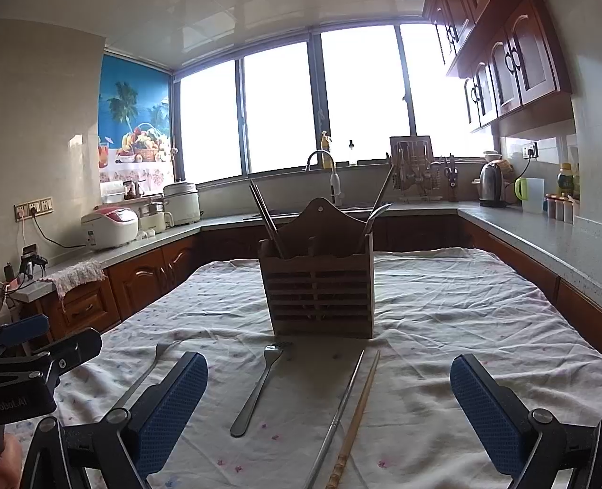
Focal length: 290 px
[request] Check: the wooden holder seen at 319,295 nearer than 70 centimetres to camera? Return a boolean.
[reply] True
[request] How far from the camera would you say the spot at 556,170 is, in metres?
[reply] 0.983 metres.
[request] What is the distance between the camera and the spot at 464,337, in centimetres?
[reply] 32.0 centimetres.
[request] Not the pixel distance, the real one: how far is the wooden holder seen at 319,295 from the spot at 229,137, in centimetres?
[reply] 226.3 centimetres.
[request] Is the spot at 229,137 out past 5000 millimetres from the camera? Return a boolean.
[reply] False
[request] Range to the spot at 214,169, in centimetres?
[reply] 241.0 centimetres.
